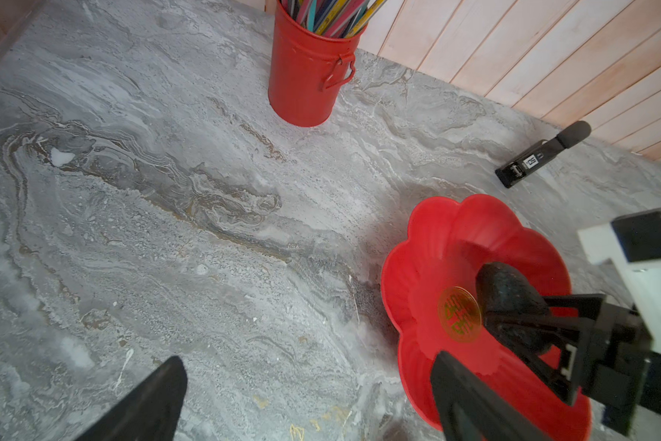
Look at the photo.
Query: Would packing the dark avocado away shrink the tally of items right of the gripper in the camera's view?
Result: yes
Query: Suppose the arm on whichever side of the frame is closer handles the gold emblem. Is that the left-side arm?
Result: no
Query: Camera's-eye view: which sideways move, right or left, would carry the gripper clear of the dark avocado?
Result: left
